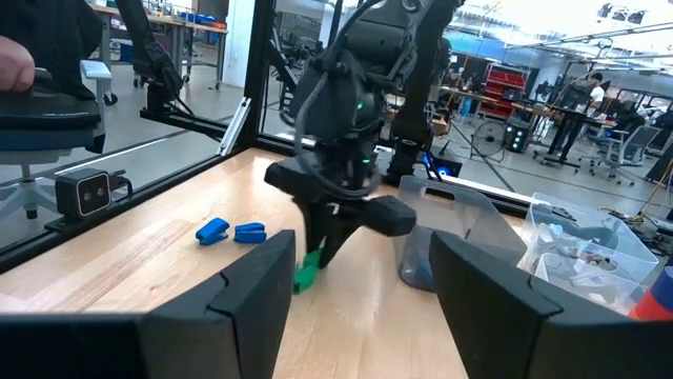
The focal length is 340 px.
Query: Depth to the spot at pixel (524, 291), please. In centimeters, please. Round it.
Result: 7
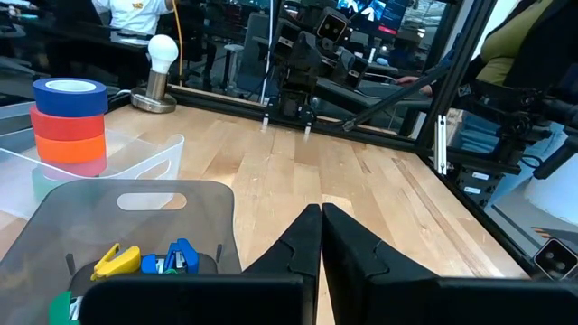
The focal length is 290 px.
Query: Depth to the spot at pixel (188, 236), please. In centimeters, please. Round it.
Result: 30
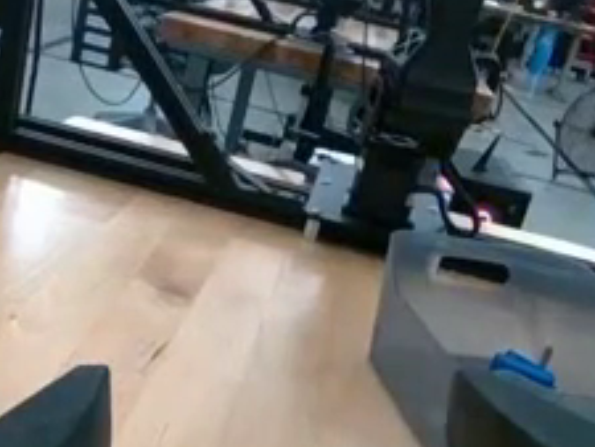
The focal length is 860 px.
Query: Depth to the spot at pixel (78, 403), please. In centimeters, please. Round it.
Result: 9
